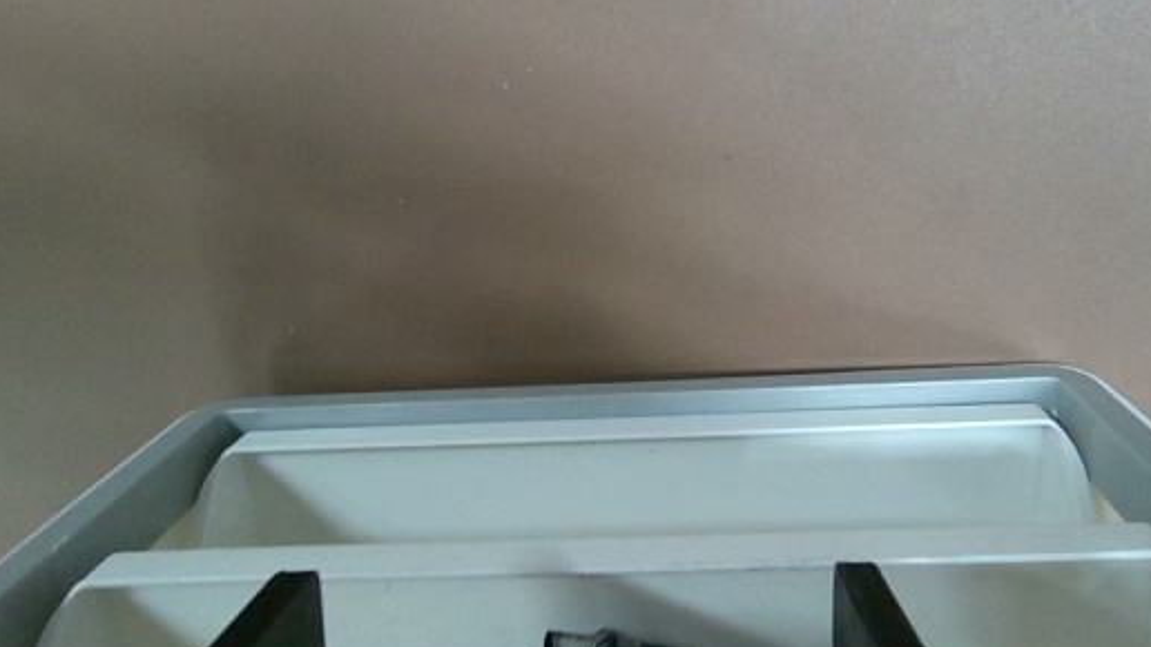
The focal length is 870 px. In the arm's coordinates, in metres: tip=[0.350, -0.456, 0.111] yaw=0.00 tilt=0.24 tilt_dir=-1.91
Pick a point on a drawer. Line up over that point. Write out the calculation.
Drawer: at (654, 596)
Going straight down, the gripper lands at: (583, 586)
Offset right in the image ≈ 0.012 m
Offset up in the image ≈ -0.023 m
Image right, in the arm's axes = (cos(yaw), sin(yaw)) = (cos(0.00), sin(0.00)) = (1.000, 0.000)
Image up, in the arm's axes = (-sin(yaw), cos(yaw)) = (0.000, 1.000)
Move = offset right * image right + offset up * image up = 0.012 * (1.000, 0.000) + (-0.023) * (0.000, 1.000) = (0.012, -0.023) m
New position = tip + move = (0.350, -0.456) + (0.012, -0.023) = (0.362, -0.479) m
Length of the move = sqrt(0.012^2 + (-0.023)^2) = 0.026 m
Already lined up (within 0.02 m)? 0.026 >= 0.02, so no
